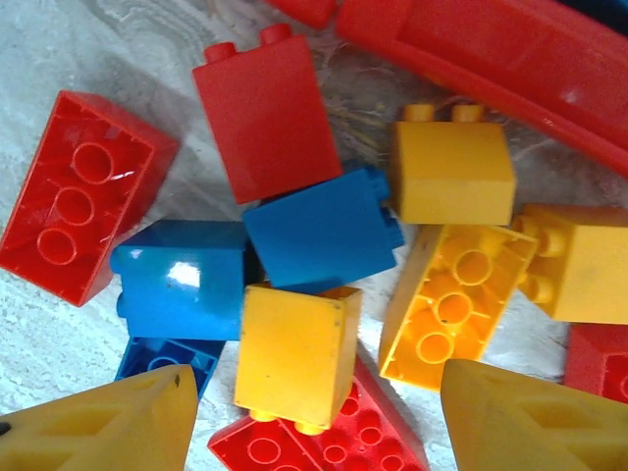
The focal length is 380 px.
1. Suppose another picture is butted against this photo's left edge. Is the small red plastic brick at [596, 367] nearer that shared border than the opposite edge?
no
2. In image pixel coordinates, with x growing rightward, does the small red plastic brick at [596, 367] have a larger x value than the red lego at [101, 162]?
yes
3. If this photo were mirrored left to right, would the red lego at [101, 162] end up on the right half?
yes
